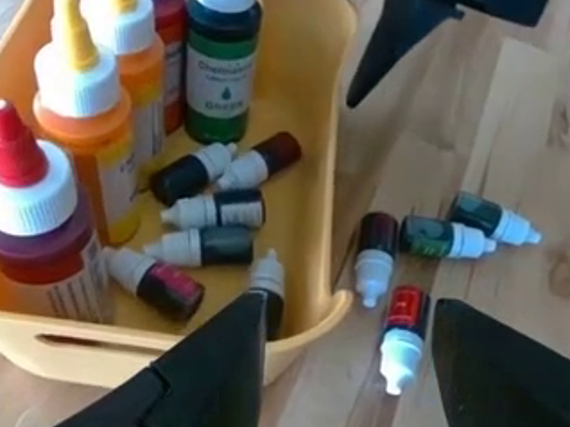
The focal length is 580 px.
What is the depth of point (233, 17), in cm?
26.0
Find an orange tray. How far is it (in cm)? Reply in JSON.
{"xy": [94, 354], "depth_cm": 18.3}
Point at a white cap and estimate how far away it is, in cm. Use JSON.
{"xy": [29, 210], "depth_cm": 16.5}
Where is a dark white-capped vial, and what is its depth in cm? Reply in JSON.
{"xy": [189, 174], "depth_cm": 28.1}
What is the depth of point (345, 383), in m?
0.253
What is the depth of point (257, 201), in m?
0.279
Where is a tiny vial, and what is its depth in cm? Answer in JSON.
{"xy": [276, 151], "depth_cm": 30.0}
